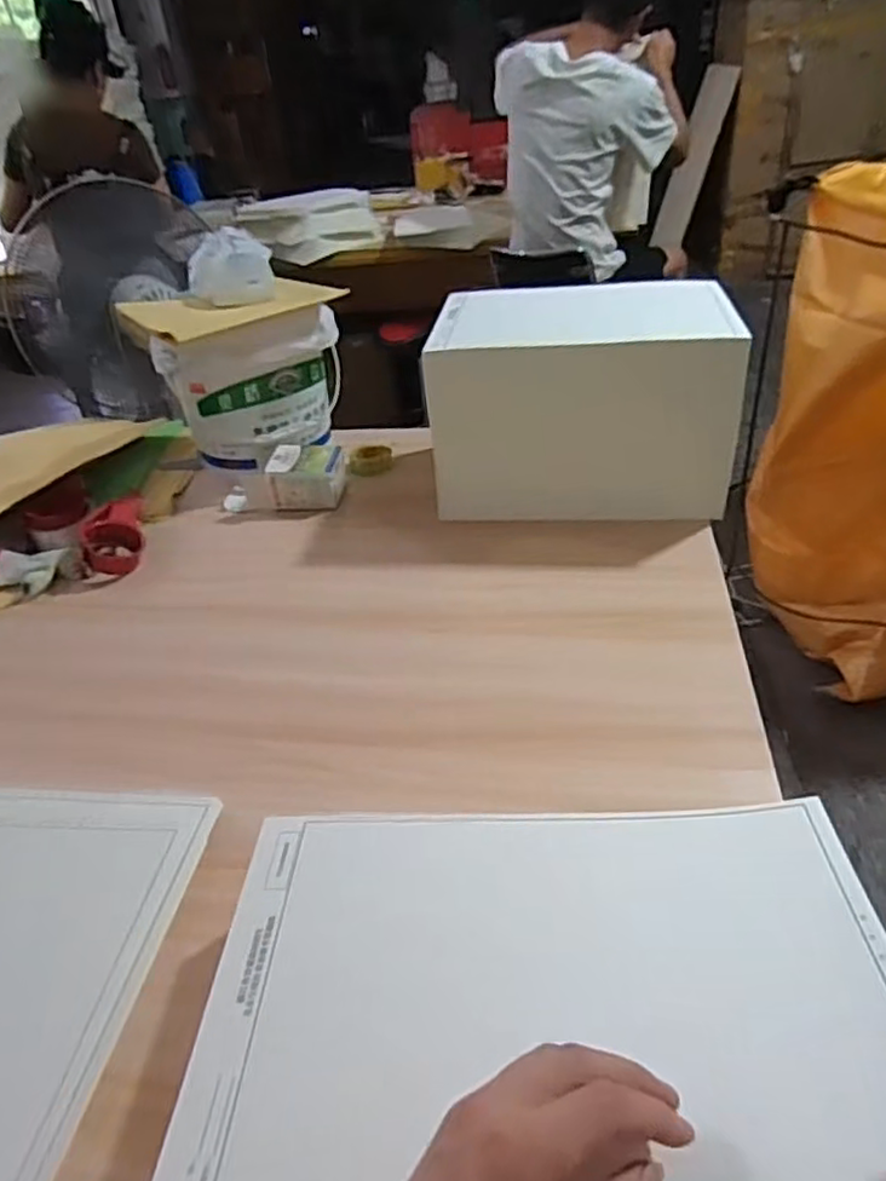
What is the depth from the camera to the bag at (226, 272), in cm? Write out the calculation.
Edge pixels: (187, 274), (274, 274)
Physical size across the view ≈ 12.5 cm
Size in the image = 274 − 187 = 87 px
Focal length ≈ 740 px
Depth = focal length × physical size ÷ size in the image = 740 × 12.5 ÷ 87 = 106.3 cm
